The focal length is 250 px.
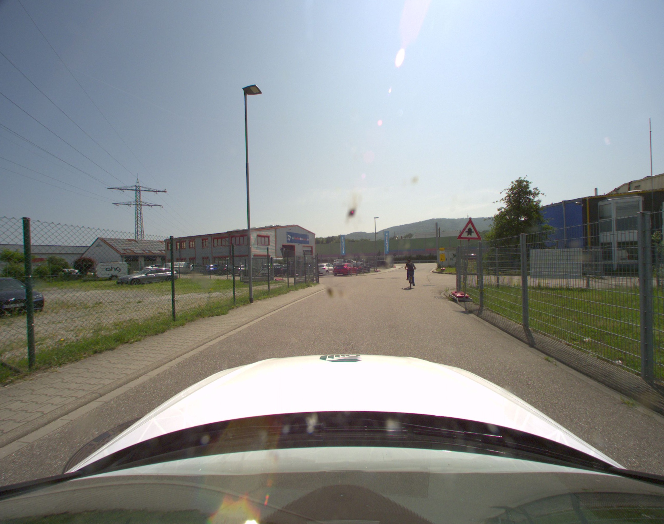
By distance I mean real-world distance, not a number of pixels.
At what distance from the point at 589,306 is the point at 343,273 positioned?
21553 mm

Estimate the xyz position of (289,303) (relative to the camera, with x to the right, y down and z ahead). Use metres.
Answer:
(-1.69, 1.52, 8.90)

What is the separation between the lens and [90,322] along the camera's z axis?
809 centimetres

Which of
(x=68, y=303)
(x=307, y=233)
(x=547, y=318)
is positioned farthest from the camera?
(x=307, y=233)

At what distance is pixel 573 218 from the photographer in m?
23.9

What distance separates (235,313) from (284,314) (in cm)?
142

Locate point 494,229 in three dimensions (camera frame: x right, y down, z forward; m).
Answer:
(17.74, -3.45, 27.85)

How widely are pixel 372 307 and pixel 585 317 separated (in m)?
5.25

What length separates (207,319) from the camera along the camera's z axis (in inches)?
249

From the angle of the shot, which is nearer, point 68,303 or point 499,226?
point 68,303

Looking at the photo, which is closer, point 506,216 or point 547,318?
point 547,318

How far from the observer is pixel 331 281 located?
19347 millimetres

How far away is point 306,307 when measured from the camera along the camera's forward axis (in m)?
7.99

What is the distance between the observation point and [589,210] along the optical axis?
21779 mm

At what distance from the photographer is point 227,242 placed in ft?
150

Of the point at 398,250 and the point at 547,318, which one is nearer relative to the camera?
the point at 547,318

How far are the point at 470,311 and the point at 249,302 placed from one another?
7.21m

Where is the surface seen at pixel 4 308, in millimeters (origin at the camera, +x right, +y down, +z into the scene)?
(-12372, 1763, 9254)

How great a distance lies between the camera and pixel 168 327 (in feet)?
17.5

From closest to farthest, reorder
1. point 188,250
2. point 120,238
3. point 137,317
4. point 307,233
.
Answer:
point 137,317
point 188,250
point 307,233
point 120,238

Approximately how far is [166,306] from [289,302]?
6.07 m

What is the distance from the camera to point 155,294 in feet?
52.3

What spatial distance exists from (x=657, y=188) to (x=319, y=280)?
28.6 metres
